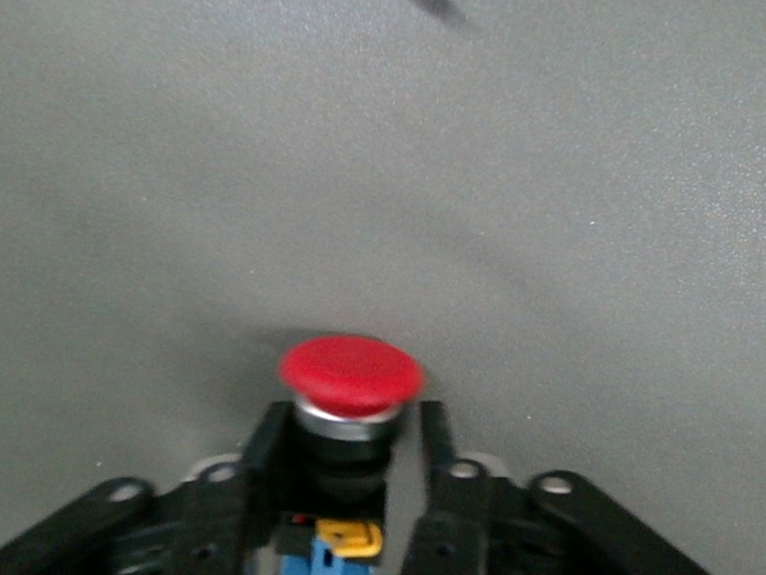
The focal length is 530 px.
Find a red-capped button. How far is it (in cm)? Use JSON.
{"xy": [349, 375], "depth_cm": 14.2}
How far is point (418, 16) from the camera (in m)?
0.15
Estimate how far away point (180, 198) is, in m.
0.16
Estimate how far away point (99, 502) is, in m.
0.11
